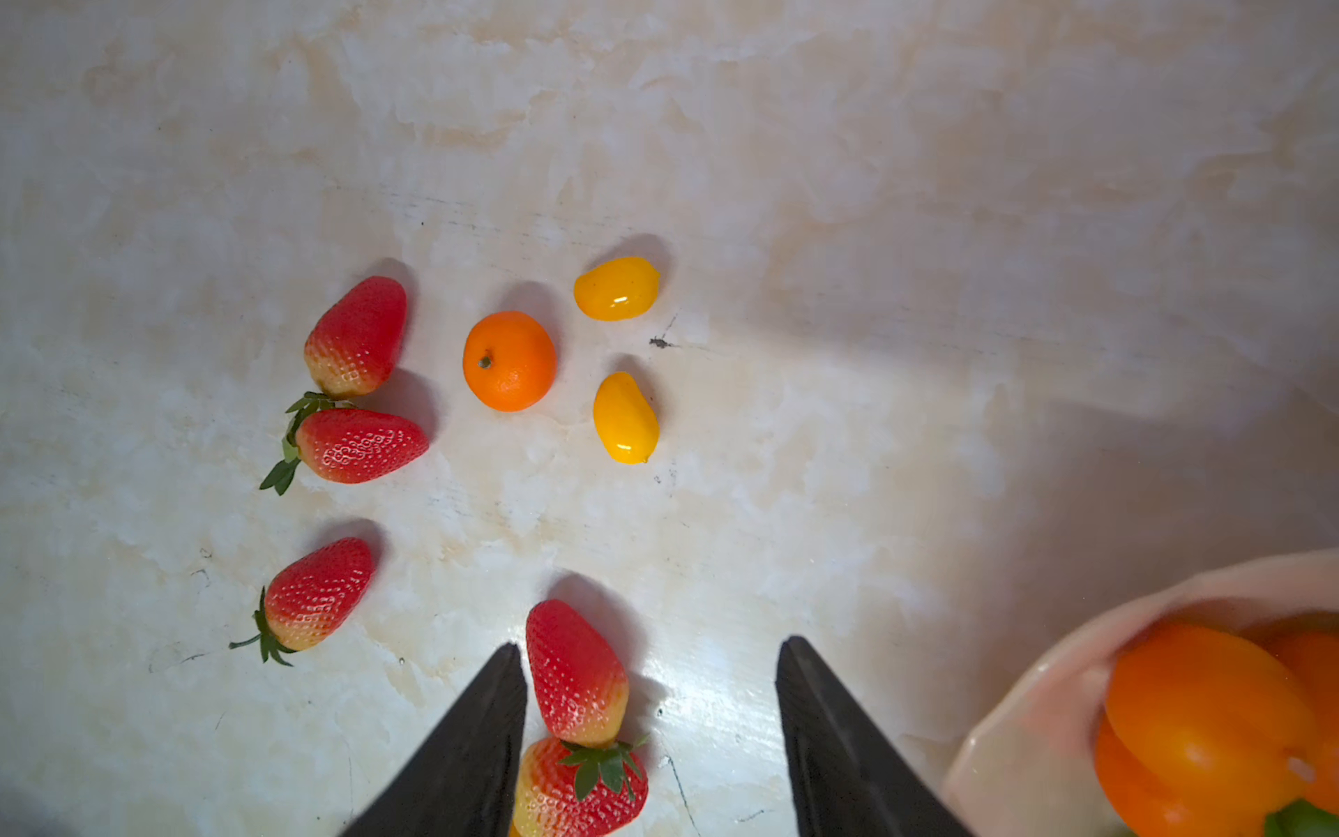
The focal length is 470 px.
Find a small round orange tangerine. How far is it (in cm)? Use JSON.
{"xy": [509, 361], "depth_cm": 20.5}
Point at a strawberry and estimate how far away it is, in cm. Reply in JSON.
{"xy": [309, 600], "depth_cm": 22.9}
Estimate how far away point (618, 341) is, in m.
0.224
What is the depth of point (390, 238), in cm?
25.3
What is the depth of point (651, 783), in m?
0.218
